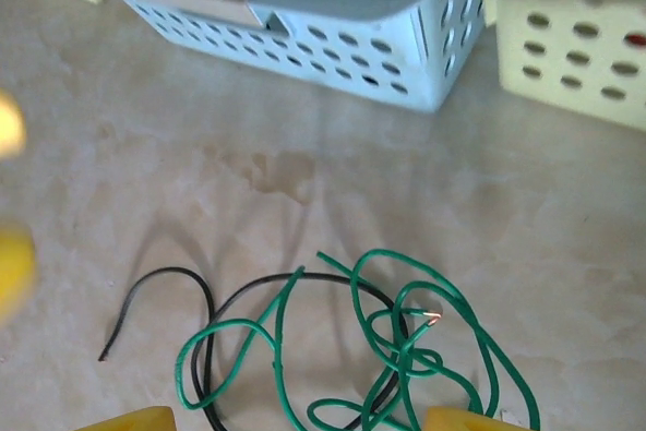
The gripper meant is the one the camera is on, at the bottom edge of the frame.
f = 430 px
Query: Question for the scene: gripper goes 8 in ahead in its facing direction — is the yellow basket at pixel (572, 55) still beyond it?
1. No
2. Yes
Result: 1
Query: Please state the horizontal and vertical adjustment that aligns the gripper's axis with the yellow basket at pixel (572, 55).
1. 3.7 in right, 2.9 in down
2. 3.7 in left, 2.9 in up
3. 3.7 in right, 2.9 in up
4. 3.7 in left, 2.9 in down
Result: 3
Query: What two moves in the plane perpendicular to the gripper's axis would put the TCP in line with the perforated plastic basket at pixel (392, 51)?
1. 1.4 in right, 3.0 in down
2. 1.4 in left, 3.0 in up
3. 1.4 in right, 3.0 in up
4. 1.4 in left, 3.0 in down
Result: 3
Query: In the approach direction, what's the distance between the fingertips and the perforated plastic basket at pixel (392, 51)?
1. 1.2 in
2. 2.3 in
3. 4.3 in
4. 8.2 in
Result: 3
